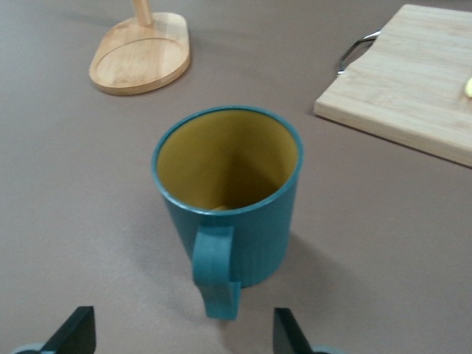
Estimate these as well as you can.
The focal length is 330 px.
In the end effector's frame, what is the left/right and up/down move toward the cup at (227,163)?
(a) 1.1 in to the left and 3.4 in down
(b) 1.1 in to the right and 3.4 in up
(c) 1.1 in to the right and 3.4 in down
(d) 1.1 in to the left and 3.4 in up
b
Lining up with the handle at (212,253) — what's the left/right and up/down move for the gripper?
(a) 0.6 in to the right and 1.5 in up
(b) 0.6 in to the right and 1.5 in down
a
wrist cam says up or down from the gripper's centerline for the cutting board at (401,95)?
(a) down
(b) up
b
Looking at the image, how far left or right of the fingertips is the cutting board at (401,95)?
(a) 7.9 in to the right
(b) 7.9 in to the left
a
